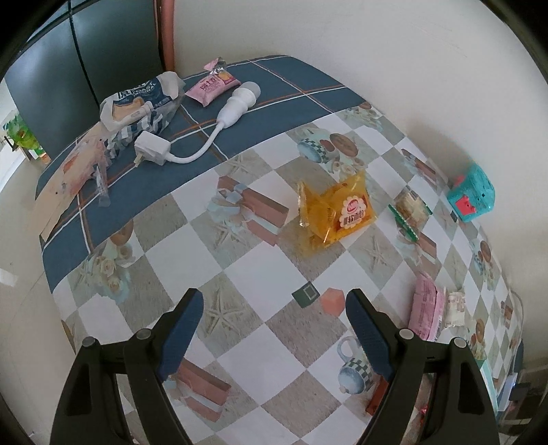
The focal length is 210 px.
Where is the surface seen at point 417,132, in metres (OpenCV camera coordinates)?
(0.310, -0.222, 0.334)

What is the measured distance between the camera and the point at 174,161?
0.782 ft

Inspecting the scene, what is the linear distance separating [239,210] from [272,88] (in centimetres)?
28.3

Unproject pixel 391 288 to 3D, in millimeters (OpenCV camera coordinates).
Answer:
(144, 65, 221)

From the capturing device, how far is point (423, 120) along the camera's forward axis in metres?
0.31

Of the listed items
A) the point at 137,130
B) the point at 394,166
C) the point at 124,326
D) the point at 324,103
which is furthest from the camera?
the point at 324,103

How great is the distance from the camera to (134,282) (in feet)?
0.60

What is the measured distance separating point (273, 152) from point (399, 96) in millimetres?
329

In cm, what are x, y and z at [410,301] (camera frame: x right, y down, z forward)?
(17.7, 8.5, 21.8)

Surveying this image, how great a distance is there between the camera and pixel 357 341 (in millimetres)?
194

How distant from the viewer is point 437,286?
23.1cm

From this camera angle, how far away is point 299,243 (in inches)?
8.91

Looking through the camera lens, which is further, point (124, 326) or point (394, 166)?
point (394, 166)

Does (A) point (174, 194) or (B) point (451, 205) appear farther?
(B) point (451, 205)

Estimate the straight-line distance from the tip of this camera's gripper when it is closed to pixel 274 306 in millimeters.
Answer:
76

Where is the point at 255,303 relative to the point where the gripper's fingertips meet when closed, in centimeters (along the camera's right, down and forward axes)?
(-1.7, 3.1, 6.7)

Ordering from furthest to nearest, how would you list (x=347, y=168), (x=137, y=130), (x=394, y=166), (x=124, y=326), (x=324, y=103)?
(x=324, y=103)
(x=394, y=166)
(x=347, y=168)
(x=137, y=130)
(x=124, y=326)

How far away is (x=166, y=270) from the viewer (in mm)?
194

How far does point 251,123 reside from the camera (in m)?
0.29

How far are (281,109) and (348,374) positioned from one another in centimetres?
39.1

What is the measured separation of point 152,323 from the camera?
0.565ft

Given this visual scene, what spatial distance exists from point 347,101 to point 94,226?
19.65 inches

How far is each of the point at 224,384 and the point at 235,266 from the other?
12.1 cm

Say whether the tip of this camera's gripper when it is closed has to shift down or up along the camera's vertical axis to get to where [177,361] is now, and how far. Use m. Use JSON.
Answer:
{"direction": "down", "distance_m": 0.018}

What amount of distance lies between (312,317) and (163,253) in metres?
0.17

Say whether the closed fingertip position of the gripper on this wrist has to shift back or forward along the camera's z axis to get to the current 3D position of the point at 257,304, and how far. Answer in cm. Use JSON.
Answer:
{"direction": "forward", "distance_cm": 6.6}
